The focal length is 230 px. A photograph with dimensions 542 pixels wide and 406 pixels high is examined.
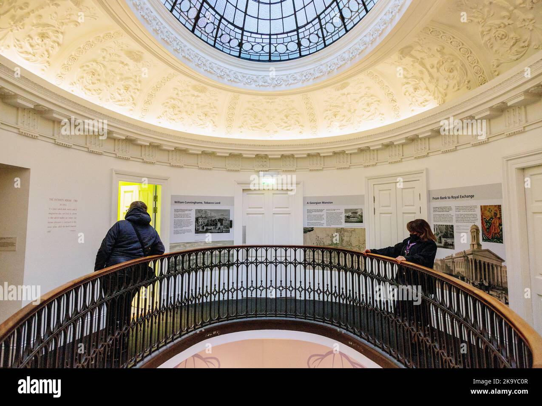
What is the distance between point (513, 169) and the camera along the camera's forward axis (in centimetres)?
358

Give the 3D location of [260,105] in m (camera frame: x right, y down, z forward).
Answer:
(-0.29, -2.71, 6.54)

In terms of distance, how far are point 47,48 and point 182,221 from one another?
3.99 meters

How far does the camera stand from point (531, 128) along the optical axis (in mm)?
3367

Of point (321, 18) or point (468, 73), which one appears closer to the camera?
point (468, 73)

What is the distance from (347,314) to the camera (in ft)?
13.9

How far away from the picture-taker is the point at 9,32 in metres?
3.49

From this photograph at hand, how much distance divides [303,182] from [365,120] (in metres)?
2.26

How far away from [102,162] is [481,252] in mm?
7381

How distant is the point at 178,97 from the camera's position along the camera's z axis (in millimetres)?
5922

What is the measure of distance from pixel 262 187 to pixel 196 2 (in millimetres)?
4448

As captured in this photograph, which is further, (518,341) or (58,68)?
(58,68)

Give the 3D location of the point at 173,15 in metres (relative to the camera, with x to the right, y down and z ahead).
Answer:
(-1.84, -3.54, 4.43)

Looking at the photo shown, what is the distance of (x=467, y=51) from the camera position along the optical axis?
4063 mm

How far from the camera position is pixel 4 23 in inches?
133

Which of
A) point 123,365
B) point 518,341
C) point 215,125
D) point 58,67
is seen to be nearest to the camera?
point 518,341

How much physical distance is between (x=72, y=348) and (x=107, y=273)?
75 centimetres

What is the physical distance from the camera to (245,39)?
5913 millimetres

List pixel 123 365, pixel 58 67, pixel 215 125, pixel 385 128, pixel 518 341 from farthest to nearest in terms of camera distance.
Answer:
pixel 215 125 > pixel 385 128 > pixel 58 67 > pixel 123 365 > pixel 518 341

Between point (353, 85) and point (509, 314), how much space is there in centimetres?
546

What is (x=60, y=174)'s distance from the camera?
4190mm

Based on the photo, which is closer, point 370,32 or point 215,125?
point 370,32

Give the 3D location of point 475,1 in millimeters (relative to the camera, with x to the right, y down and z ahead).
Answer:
(3044, -2996, 3459)
